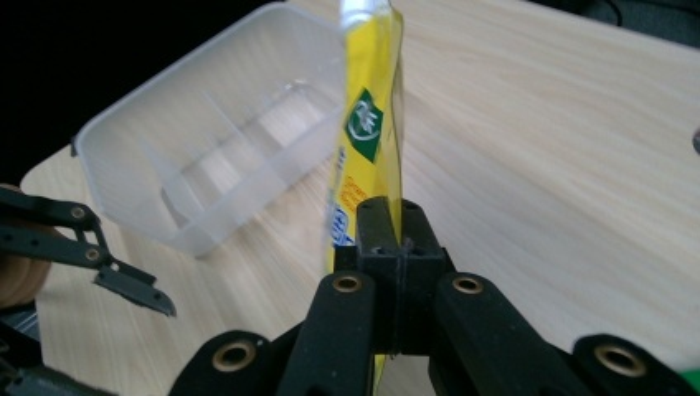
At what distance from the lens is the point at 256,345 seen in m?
0.057

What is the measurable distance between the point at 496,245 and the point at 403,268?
8.32 inches

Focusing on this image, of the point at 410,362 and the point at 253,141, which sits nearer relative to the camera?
the point at 410,362

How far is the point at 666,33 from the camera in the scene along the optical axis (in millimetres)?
1252

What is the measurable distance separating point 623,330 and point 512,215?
9.7 centimetres

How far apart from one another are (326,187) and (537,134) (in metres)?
0.189

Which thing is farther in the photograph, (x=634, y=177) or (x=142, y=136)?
(x=142, y=136)

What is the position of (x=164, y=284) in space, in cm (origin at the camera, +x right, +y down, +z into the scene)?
(-16.7, 7.8, 32.2)

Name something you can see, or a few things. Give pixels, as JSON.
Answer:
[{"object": "yellow film", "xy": [364, 157]}]

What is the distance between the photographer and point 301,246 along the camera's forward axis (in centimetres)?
30.6

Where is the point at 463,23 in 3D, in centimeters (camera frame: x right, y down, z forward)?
(13.1, -20.1, 41.2)

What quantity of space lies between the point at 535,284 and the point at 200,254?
0.877 feet

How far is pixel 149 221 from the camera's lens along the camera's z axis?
0.328m

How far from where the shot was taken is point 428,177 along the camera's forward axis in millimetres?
310

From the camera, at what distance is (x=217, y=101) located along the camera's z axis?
0.383m

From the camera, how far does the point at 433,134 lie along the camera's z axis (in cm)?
33.4

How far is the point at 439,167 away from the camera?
313mm

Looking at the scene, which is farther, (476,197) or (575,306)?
(476,197)
